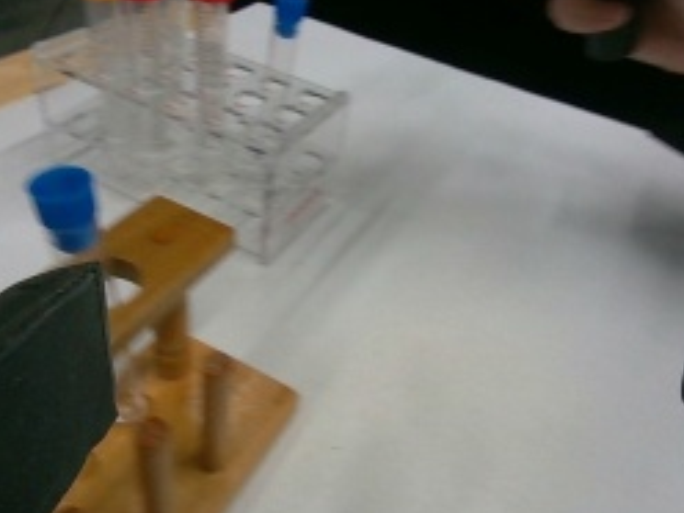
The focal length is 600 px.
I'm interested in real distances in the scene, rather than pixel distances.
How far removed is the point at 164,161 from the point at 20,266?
89 mm

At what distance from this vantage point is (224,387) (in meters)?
0.184

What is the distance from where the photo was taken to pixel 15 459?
0.214 feet

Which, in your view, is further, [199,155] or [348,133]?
[348,133]

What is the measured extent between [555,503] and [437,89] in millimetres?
378

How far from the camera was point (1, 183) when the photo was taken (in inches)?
13.61

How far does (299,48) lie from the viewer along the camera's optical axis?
554 mm

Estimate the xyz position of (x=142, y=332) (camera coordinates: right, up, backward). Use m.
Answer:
(-0.060, -0.023, -0.178)

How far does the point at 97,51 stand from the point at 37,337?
27.8 centimetres

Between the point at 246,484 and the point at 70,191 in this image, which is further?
the point at 246,484

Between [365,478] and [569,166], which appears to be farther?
[569,166]

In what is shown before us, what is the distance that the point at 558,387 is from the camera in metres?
0.288

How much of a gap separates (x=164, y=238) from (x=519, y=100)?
42.1cm

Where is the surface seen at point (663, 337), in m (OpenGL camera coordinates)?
(0.176, -0.045, -0.325)

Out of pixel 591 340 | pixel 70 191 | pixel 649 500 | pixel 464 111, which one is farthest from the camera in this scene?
pixel 464 111

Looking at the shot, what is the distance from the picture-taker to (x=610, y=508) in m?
0.242

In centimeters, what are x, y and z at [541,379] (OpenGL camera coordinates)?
(9.7, -6.0, -29.0)

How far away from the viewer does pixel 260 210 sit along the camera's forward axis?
306 mm

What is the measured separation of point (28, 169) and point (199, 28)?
145mm

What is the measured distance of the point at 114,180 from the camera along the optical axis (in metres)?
0.349

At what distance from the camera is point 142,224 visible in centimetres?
20.4

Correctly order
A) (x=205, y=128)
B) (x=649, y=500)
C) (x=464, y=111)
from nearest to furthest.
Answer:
(x=649, y=500) → (x=205, y=128) → (x=464, y=111)

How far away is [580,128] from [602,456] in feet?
1.078
